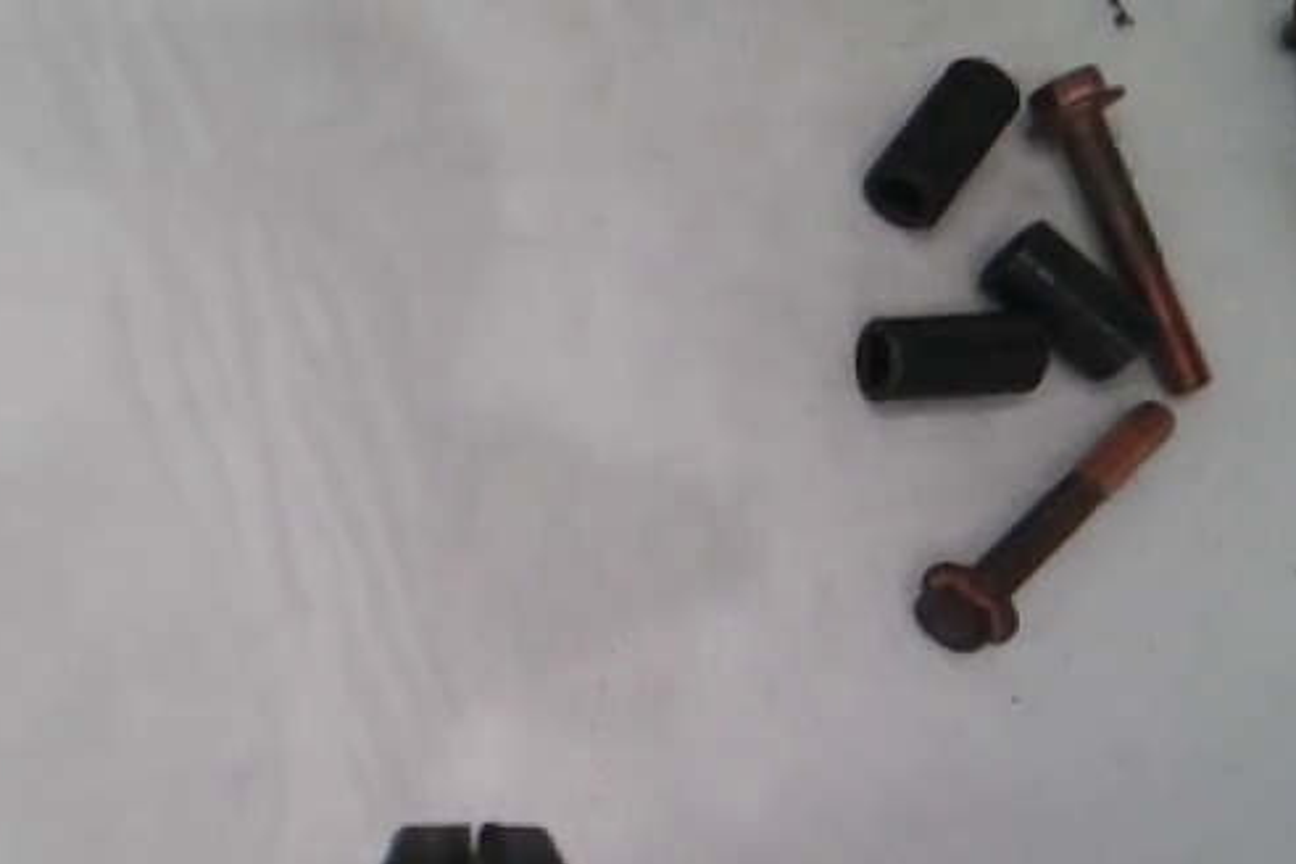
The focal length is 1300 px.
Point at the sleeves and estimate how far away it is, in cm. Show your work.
Pixel: (952, 356)
Endpoints: (949, 313), (954, 398)
Span in the image = √((954 − 949)² + (398 − 313)²) = 85 px
True span ≈ 1.7 cm
Distance = focal length × true span / span in the image = 1300 × 1.7 / 85 = 26.0 cm
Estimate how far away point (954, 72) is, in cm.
26.6
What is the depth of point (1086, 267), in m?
0.267
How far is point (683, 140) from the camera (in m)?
0.281
